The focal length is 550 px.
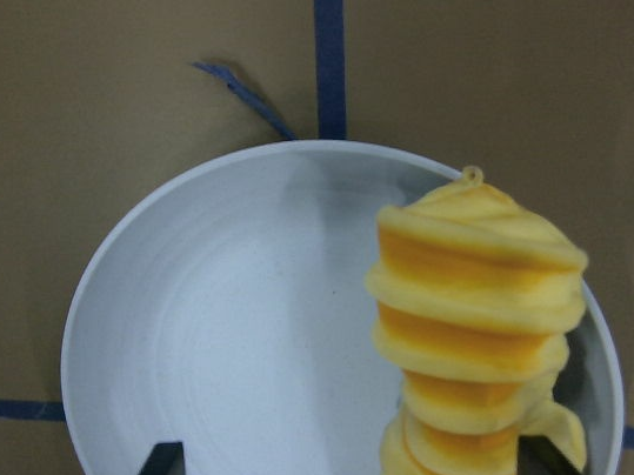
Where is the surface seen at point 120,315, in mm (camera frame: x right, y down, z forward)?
(-75, 30, 208)

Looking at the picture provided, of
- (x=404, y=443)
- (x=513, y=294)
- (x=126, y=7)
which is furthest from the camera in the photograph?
(x=126, y=7)

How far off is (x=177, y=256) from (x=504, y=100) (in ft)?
0.420

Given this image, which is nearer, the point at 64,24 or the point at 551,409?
the point at 551,409

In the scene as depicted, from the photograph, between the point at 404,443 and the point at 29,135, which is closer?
the point at 404,443

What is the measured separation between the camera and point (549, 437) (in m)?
0.154

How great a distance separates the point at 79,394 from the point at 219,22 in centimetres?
14.9

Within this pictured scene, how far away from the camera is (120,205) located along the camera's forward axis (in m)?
0.215

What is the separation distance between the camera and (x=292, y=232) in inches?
7.99

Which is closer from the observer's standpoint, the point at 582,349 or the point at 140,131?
the point at 582,349

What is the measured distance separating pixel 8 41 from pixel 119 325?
115mm

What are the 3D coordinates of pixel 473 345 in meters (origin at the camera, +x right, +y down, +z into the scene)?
(0.041, 0.028, 0.144)

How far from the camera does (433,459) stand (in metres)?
0.158

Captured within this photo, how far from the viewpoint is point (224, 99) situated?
199 millimetres

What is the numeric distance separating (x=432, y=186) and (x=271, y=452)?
132 millimetres

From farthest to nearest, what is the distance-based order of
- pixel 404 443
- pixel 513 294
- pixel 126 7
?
pixel 126 7 → pixel 404 443 → pixel 513 294

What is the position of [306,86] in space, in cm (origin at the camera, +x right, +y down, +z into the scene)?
(-0.4, -5.3, 19.3)

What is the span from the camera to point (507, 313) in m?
0.140

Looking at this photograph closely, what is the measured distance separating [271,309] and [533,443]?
0.353 ft

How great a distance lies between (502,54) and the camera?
0.595ft

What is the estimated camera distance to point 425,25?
183 millimetres

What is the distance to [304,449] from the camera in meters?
0.225

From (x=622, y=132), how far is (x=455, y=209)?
0.076 metres
